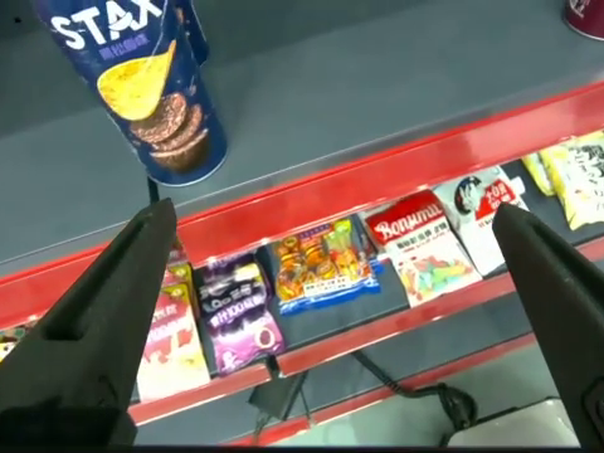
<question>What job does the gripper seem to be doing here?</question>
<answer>Probably picking or stocking snacks</answer>
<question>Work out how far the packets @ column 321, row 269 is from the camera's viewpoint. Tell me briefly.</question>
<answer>The distance from the camera to the packets @ column 321, row 269 is 658mm.</answer>
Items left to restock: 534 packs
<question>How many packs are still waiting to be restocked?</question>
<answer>534 packs</answer>
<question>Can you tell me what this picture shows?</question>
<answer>A gripper with two dark fingers hangs over red-edged grey shelves holding colourful snack packets and a blue STAX canister.</answer>
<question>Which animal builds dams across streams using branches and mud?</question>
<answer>The beaver</answer>
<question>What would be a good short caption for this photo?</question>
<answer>Robot gripper above snack shelves</answer>
